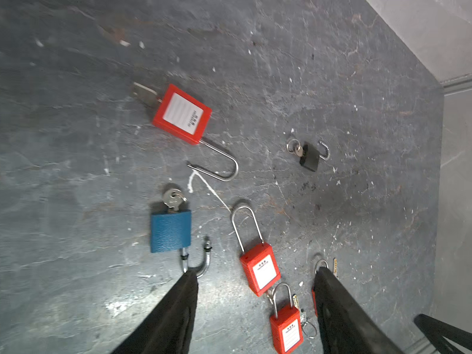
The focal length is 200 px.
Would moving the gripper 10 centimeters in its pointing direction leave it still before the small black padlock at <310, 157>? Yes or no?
Yes.
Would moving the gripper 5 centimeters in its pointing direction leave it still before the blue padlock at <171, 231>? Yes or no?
Yes.
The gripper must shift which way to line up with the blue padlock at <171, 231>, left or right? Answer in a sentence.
The blue padlock at <171, 231> is positioned to the gripper's left.
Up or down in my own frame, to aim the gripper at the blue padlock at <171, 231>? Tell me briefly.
You'd move down.
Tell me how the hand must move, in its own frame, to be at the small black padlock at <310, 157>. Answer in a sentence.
Move the gripper 3.3 inches right, 1.3 inches down and 8.4 inches forward.
